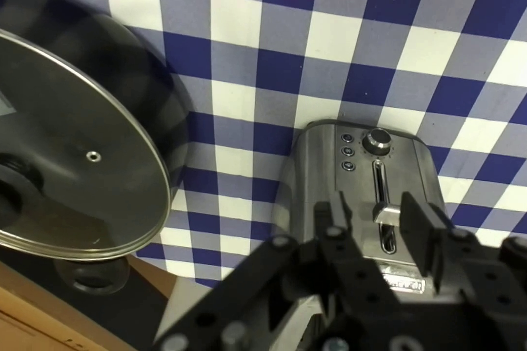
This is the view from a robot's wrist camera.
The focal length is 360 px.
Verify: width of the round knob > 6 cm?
no
